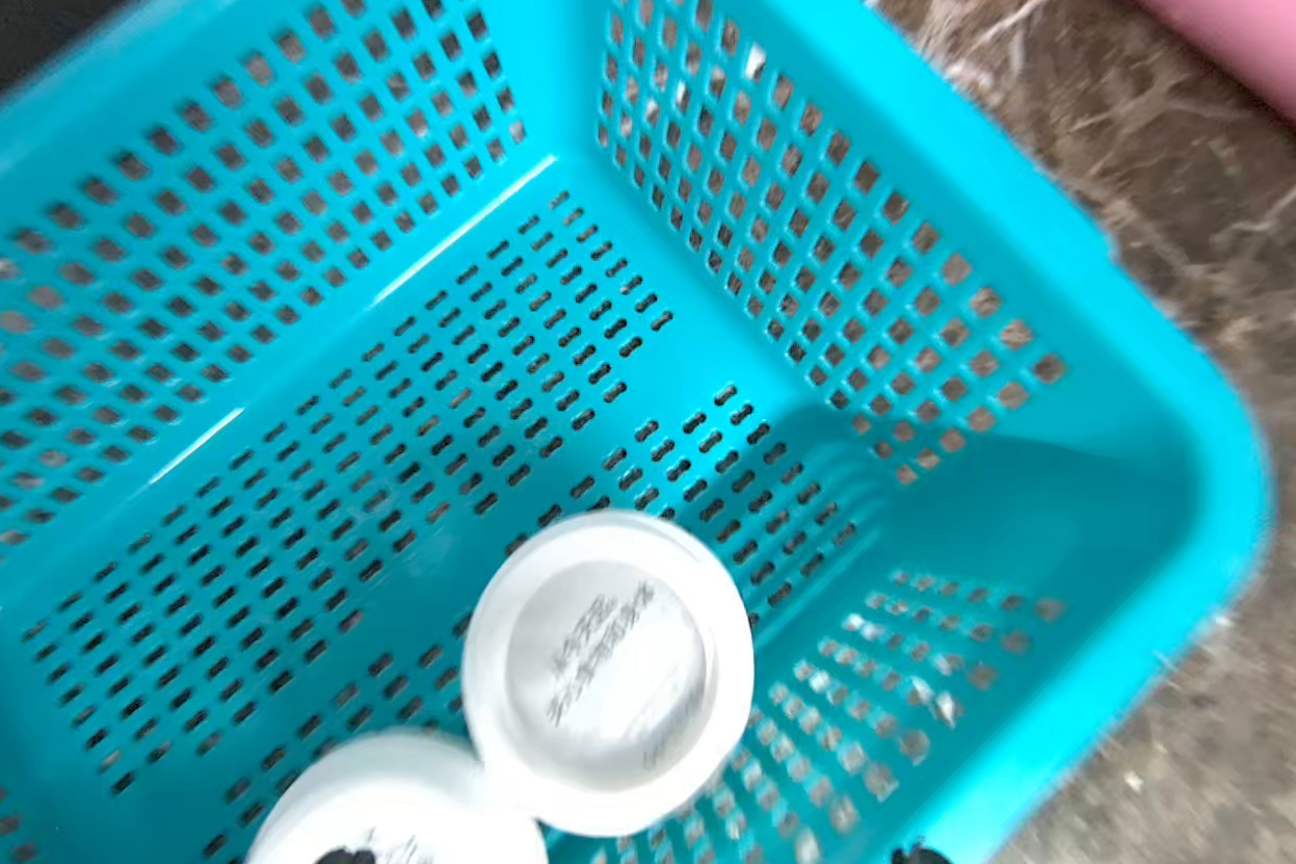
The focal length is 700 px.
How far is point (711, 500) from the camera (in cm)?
25.2
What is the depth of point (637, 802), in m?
0.16
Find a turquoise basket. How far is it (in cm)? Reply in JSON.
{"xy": [501, 213], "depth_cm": 27.6}
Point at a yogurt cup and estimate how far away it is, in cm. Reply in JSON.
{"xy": [612, 643], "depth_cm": 17.8}
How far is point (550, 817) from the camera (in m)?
0.16
